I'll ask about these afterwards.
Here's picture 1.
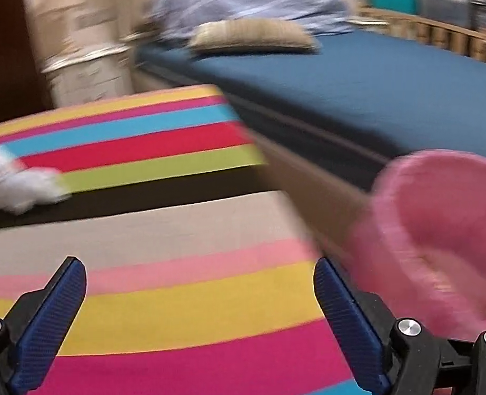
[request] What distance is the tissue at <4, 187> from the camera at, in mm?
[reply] 240 mm
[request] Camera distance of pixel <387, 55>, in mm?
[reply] 1323 mm
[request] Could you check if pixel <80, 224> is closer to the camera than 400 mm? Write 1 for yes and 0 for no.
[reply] 1
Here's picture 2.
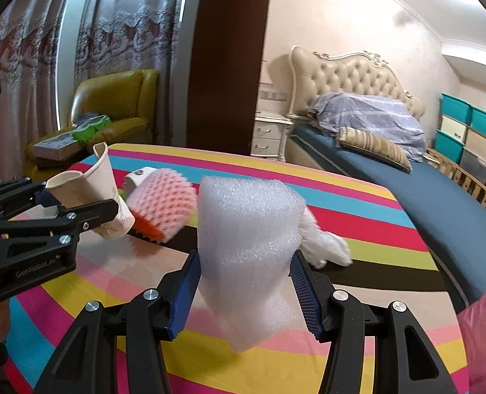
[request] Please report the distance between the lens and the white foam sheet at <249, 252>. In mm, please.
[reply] 88 mm
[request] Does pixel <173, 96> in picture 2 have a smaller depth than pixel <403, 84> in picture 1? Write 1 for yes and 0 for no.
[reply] 0
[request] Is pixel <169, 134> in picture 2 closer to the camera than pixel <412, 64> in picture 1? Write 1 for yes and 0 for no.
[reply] 0
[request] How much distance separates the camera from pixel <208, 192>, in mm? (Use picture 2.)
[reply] 91 mm
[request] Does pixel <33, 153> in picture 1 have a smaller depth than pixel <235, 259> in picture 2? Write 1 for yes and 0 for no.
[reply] 0
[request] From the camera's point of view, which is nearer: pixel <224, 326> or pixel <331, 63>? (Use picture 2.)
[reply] pixel <224, 326>
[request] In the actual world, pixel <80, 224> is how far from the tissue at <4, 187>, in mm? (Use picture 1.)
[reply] 91 mm
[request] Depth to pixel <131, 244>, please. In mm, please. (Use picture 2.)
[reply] 220 mm
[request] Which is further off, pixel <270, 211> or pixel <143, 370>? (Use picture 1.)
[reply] pixel <270, 211>
